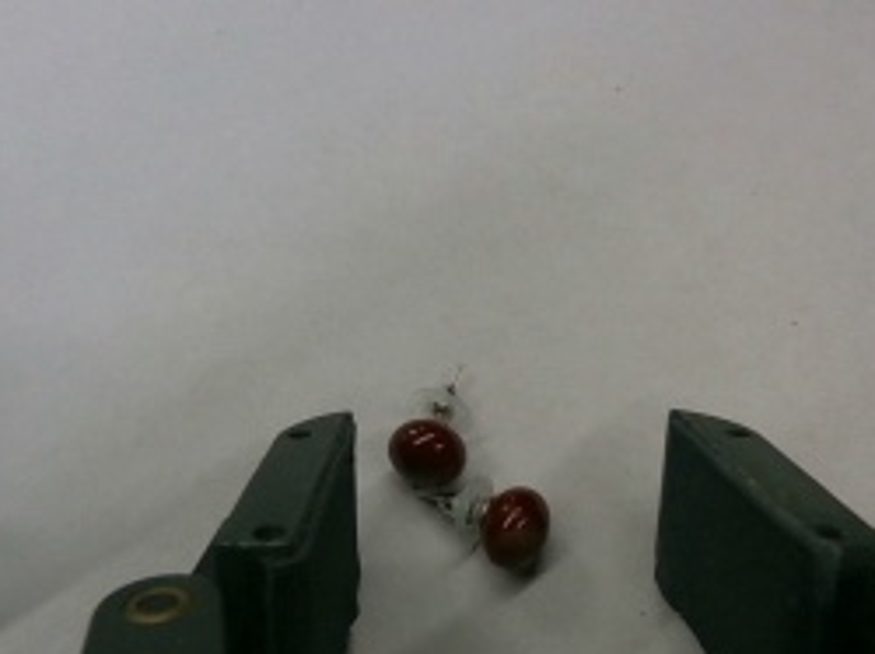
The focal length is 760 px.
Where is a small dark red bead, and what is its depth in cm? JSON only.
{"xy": [428, 456], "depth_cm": 11.3}
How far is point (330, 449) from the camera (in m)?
0.086
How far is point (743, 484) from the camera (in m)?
0.077
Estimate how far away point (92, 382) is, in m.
0.128
